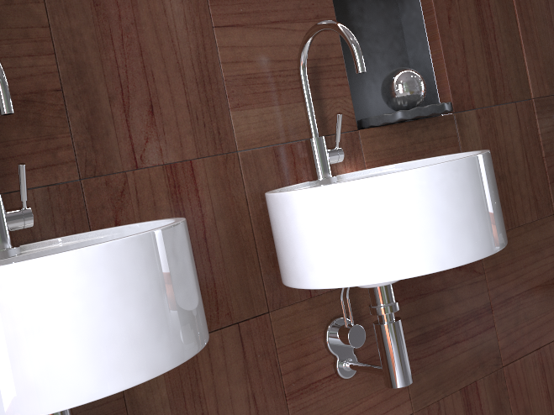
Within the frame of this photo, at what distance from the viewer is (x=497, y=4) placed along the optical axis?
6.30 ft

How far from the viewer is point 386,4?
1852 mm

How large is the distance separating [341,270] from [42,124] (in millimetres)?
544

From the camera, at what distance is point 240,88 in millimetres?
1455

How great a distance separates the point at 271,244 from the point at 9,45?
600 mm

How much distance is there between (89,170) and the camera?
1272mm

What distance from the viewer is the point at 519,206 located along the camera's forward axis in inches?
75.3

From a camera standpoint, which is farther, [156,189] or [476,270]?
[476,270]

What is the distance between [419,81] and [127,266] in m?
0.99

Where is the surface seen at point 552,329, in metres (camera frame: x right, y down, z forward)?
(0.72, 0.32, 1.95)

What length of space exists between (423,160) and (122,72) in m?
0.62

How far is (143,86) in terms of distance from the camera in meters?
1.34

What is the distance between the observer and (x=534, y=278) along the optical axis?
193cm

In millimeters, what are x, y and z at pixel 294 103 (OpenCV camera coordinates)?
(36, -214, 1526)

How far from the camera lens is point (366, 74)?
1.80m

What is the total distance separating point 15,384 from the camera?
0.81 metres

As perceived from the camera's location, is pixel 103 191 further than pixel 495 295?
No

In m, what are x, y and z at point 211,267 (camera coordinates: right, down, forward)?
(-0.12, 0.11, 1.39)

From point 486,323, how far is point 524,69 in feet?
2.26

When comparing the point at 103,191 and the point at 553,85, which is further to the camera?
the point at 553,85

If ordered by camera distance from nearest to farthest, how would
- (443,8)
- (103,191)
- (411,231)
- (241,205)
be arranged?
(411,231) → (103,191) → (241,205) → (443,8)

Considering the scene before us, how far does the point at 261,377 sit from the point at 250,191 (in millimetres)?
357

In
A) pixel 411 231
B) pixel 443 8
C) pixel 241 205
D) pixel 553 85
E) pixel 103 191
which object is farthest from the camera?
pixel 553 85
